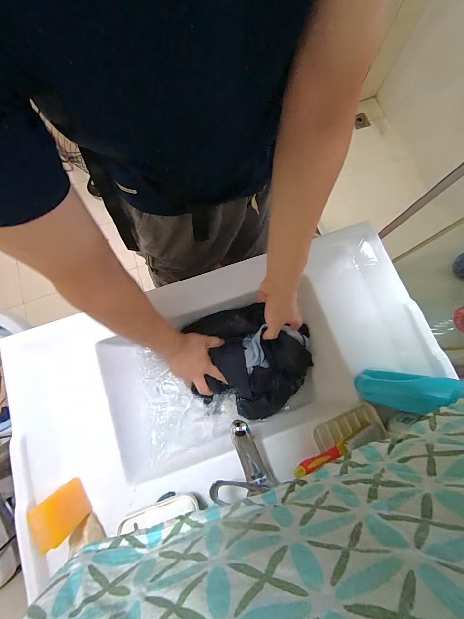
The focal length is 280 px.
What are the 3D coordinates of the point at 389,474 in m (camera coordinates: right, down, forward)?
(0.126, 0.131, 0.234)

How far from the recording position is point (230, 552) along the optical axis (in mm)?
195

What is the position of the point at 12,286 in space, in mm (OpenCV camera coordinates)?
(-1395, -155, 1723)

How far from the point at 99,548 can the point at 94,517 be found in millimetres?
343

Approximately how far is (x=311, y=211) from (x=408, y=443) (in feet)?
0.940

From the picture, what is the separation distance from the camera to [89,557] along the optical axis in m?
0.228

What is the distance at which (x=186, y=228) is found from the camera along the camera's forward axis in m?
0.563

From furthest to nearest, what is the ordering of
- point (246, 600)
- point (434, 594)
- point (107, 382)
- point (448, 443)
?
point (107, 382), point (448, 443), point (246, 600), point (434, 594)

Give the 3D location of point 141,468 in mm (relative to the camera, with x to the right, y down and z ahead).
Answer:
(-180, 311, 566)

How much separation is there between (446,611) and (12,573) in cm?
82.9

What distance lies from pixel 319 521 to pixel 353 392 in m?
0.386

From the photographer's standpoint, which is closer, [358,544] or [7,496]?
[358,544]

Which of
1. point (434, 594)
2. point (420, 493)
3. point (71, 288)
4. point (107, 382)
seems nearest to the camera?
point (434, 594)

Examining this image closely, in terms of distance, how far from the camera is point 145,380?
64.7 cm

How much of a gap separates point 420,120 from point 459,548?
198.0 cm

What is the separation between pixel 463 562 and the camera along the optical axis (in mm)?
151

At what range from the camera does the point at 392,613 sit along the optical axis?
5.22 inches

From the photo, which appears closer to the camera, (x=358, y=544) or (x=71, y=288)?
(x=358, y=544)

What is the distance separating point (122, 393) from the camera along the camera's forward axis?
594 mm

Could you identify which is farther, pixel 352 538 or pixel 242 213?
pixel 242 213

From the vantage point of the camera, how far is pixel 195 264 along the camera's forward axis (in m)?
0.768

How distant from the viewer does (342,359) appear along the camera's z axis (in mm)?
577

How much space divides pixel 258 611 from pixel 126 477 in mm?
465
